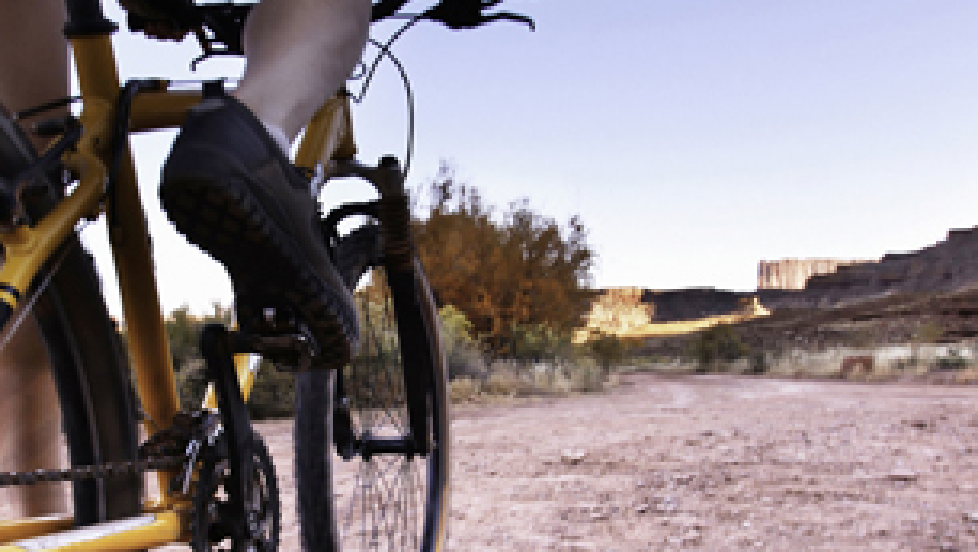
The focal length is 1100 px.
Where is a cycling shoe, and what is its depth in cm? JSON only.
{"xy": [258, 226], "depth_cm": 74.0}
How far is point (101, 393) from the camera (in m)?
0.826
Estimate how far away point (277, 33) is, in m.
0.827
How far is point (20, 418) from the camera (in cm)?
85.5
